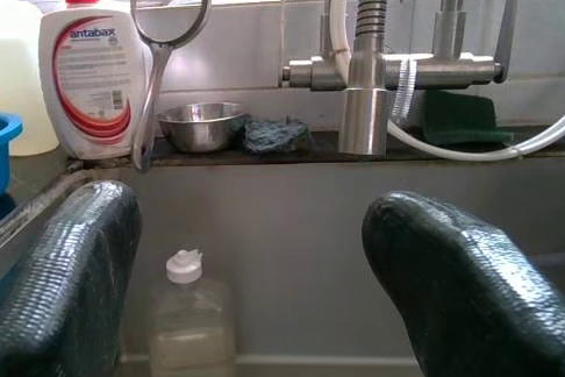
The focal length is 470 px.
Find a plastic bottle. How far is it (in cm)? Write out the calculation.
Position in the image: (191, 318)
Endpoints: (148, 342), (234, 336)
Size in pixels = √((234 - 148)² + (342 - 336)²) = 86 px
True size ≈ 7.6 cm
Distance from the camera = focal length · true size / size in pixels = 470 · 7.6 / 86 = 41.5 cm
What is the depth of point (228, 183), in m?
0.42
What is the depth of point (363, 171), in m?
0.40
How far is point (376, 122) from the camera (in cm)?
22.4
